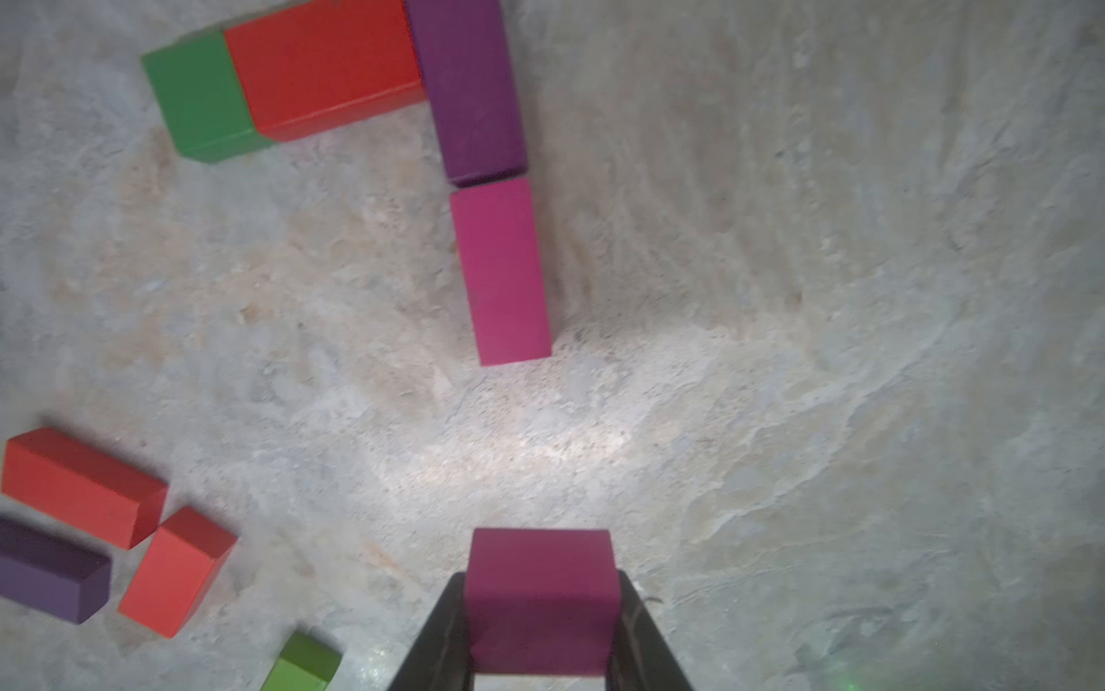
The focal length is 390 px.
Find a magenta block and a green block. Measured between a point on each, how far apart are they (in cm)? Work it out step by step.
Magenta block: pixel (505, 269), depth: about 14.3 cm
Green block: pixel (197, 96), depth: about 13.2 cm
Offset in the image plane: about 11.7 cm
Depth offset = 14.3 - 13.2 = 1.1 cm
Total distance = sqrt(offset in the image plane^2 + depth offset^2) = sqrt(11.7^2 + 1.1^2) = 11.8 cm
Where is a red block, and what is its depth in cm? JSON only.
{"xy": [326, 64], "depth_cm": 12.9}
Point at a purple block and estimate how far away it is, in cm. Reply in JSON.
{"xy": [473, 90], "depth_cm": 12.8}
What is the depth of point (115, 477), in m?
0.183
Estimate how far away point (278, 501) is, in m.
0.193
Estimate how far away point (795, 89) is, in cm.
13.7
